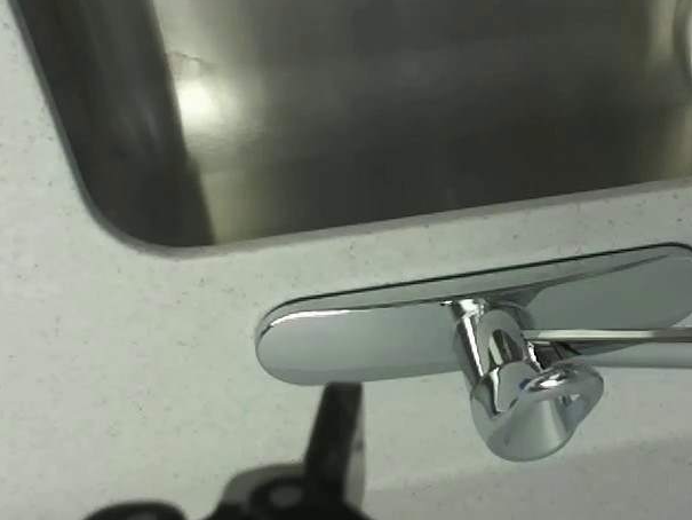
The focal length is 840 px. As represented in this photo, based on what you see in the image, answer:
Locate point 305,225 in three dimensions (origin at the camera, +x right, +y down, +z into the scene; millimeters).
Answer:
(-21, -19, 465)

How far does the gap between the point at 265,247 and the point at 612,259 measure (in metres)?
0.187

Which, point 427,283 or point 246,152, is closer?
point 427,283

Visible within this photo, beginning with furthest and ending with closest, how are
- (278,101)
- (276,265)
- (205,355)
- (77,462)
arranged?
(278,101), (77,462), (205,355), (276,265)

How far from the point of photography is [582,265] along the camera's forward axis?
0.449 meters

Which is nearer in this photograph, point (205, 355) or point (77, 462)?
point (205, 355)

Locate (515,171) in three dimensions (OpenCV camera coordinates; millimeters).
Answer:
(101, -53, 495)

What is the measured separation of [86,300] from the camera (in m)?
0.435

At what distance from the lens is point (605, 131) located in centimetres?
53.5

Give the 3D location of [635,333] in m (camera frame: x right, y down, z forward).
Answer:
(0.137, 0.035, 0.384)

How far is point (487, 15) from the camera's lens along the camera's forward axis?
0.524m

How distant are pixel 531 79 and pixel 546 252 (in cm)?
14.6

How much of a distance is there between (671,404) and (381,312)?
23.0 cm

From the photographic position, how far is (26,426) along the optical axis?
484 mm

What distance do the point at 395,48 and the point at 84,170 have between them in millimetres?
213

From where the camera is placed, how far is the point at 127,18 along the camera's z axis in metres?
0.495

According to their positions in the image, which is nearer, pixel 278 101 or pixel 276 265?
pixel 276 265

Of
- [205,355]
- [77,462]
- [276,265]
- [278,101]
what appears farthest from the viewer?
[278,101]

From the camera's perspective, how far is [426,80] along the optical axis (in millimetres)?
539

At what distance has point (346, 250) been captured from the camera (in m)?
0.433

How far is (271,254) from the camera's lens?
430 millimetres

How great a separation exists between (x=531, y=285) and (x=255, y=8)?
0.232 m

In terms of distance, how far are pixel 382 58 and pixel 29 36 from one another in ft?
0.760
